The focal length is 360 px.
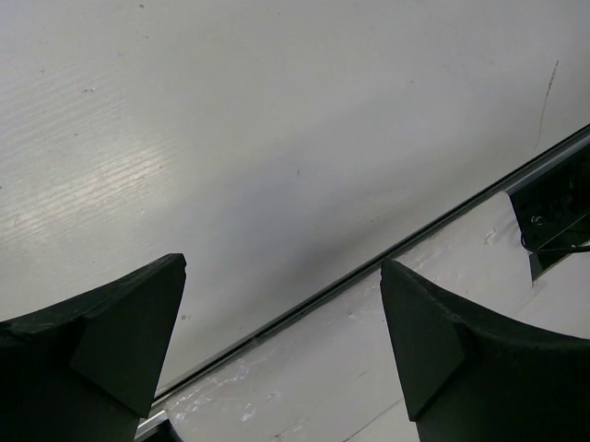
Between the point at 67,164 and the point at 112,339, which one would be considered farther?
the point at 67,164

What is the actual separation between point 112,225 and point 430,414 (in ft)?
0.88

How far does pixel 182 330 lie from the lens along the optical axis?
1.015ft

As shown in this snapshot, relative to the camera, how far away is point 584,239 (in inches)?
17.48

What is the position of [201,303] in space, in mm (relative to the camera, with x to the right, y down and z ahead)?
(-81, 68, 312)

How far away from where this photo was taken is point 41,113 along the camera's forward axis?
262 mm

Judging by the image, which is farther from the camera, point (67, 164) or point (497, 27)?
point (497, 27)

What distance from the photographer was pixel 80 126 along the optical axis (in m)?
0.27

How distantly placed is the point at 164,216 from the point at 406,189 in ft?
0.75

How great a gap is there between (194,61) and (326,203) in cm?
16.4

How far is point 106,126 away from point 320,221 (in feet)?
0.63

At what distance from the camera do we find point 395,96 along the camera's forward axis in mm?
345

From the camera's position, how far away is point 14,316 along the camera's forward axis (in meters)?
0.27

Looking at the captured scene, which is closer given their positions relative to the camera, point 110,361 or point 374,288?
point 110,361

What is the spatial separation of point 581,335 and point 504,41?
37.6 cm

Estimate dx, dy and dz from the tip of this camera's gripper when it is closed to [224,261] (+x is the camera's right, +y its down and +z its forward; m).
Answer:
(-0.055, 0.016, 0.164)

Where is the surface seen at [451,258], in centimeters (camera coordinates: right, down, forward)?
(16.5, 3.6, 38.0)

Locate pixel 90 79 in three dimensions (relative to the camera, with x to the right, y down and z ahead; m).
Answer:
(-0.153, -0.109, 0.269)

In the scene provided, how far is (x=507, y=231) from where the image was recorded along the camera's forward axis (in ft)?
1.31

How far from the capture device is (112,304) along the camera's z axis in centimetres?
9.2

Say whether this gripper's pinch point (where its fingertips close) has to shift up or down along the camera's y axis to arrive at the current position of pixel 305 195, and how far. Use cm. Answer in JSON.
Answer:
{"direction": "up", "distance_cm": 4.3}

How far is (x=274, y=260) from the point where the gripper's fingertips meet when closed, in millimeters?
179

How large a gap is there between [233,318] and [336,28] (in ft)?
0.90

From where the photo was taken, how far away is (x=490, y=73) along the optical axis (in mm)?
376

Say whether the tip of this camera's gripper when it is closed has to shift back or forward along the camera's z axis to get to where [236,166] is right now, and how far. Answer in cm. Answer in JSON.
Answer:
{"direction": "forward", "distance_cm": 15.9}

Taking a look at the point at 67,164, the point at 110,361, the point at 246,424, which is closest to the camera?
the point at 110,361

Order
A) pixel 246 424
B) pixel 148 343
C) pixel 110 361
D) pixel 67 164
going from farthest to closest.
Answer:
pixel 246 424 > pixel 67 164 > pixel 148 343 > pixel 110 361
